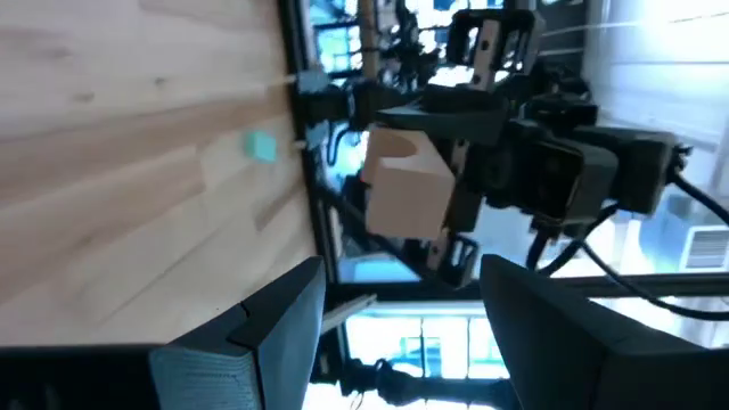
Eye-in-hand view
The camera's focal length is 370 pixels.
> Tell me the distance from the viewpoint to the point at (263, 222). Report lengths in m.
0.494
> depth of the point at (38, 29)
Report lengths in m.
0.208
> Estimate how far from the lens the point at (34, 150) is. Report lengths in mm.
204
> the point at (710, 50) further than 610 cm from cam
No
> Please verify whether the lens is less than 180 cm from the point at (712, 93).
No
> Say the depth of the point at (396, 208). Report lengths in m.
0.144
